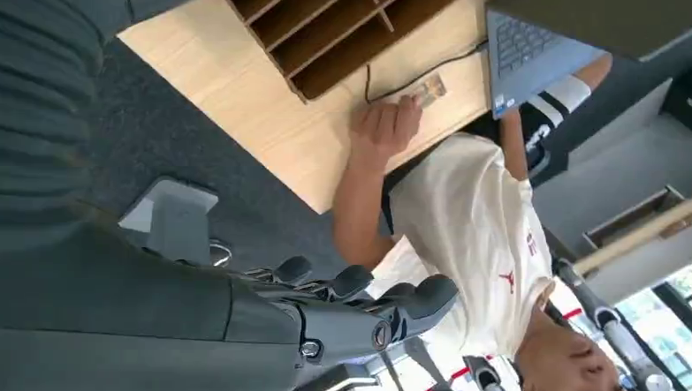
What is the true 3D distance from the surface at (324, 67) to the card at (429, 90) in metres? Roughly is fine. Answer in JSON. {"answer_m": 0.30}
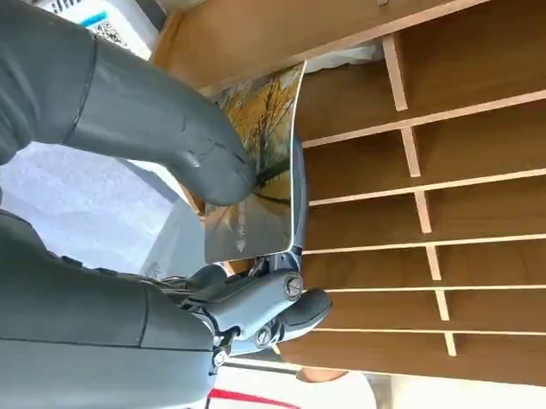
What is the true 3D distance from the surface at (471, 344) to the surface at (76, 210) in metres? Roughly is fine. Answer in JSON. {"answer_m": 2.23}
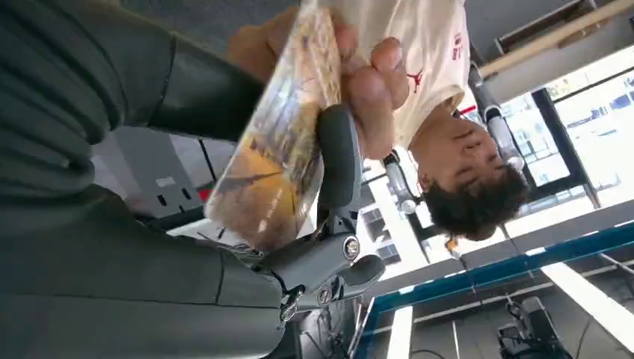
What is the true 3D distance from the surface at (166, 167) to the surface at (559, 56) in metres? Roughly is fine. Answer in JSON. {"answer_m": 2.67}
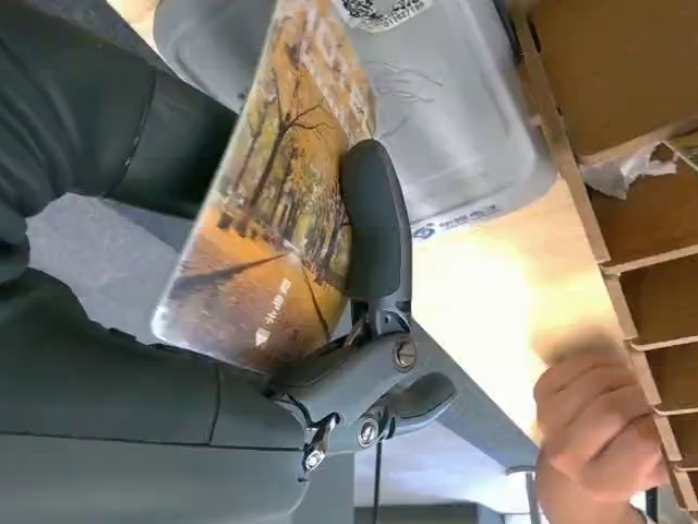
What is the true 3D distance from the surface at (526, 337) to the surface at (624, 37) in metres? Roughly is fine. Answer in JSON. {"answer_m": 0.23}
